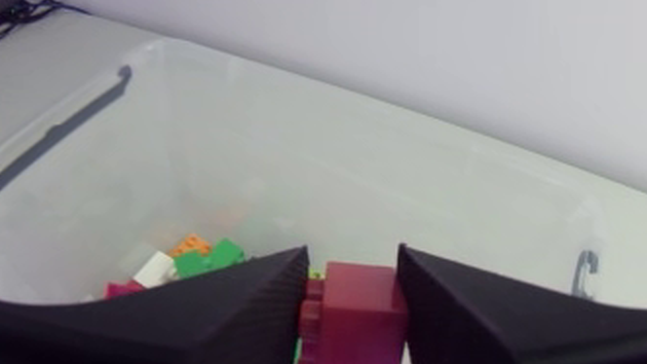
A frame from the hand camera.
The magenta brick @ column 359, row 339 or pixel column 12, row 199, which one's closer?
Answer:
Going with the magenta brick @ column 359, row 339.
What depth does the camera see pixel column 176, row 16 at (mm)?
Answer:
Its depth is about 611 mm.
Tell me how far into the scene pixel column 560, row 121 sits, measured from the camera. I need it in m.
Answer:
Around 0.444 m.
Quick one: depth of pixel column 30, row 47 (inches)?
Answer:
Looks like 24.3 in.
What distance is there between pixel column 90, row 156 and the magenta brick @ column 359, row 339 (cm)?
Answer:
Just about 22.3 cm.
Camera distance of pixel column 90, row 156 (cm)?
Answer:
Close to 24.9 cm.
